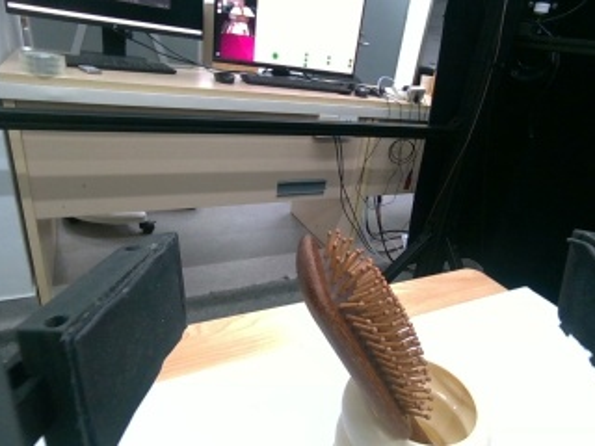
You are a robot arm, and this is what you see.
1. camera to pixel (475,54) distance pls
1305 millimetres
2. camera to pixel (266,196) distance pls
1585 millimetres
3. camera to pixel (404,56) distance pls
4883 millimetres
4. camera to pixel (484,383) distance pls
421 millimetres
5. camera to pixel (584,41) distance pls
1074 millimetres
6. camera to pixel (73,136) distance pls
1224 millimetres
